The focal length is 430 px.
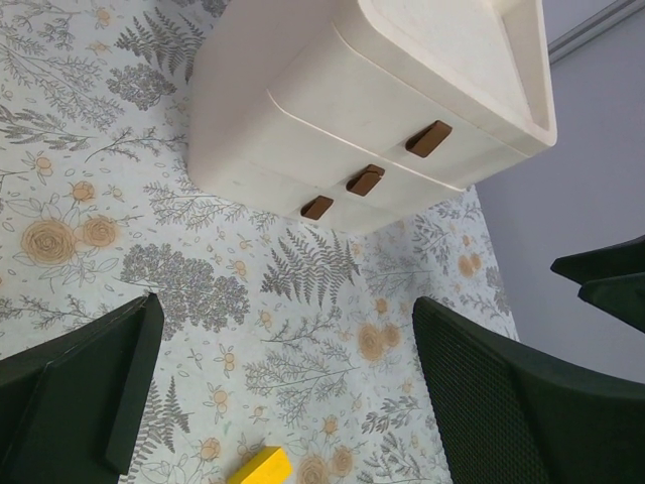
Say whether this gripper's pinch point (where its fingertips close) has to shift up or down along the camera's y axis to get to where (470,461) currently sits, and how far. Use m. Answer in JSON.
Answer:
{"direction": "down", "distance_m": 0.031}

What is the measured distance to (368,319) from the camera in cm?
54.8

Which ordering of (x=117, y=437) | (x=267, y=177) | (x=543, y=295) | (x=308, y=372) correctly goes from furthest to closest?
(x=543, y=295)
(x=308, y=372)
(x=267, y=177)
(x=117, y=437)

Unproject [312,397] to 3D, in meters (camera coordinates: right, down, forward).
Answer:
(-0.011, 0.164, 0.454)

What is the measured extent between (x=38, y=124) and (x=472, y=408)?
16.10 inches

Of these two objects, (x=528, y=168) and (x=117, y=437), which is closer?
(x=117, y=437)

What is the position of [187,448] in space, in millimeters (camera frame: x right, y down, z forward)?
(-114, 174, 354)

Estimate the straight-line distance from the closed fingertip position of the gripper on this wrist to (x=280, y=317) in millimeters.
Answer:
321

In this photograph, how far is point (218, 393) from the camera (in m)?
0.387

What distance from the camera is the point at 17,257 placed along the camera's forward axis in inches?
12.48

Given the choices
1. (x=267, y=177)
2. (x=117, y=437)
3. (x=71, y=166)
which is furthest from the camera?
(x=267, y=177)

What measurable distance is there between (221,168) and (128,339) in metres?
0.318

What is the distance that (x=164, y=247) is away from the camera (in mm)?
401

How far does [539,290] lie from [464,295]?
8.40 inches

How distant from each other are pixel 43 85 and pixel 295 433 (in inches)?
15.98

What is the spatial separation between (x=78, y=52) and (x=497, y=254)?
78.7cm

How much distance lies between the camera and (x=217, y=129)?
0.401 m

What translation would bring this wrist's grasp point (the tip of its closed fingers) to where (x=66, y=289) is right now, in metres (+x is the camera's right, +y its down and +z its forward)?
(-0.193, 0.018, 0.184)

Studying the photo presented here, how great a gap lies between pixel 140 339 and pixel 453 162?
0.367 meters

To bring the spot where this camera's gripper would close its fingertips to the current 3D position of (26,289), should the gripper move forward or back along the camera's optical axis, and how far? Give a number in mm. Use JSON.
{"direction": "forward", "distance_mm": 166}

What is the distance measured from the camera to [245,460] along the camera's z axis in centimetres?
38.4

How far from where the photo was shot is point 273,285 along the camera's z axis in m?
0.469

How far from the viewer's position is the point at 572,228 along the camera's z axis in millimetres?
792

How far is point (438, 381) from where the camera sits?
0.408ft

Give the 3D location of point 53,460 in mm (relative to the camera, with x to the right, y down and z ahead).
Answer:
(-51, 42, 78)

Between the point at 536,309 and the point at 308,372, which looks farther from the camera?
the point at 536,309

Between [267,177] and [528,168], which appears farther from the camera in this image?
[528,168]
